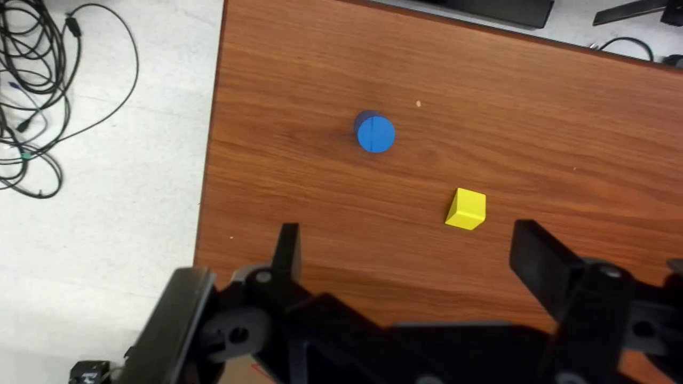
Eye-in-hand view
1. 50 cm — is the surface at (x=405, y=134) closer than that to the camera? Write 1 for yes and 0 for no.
1
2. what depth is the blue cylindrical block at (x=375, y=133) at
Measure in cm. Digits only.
31.6
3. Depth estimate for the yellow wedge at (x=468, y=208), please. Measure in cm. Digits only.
38.7
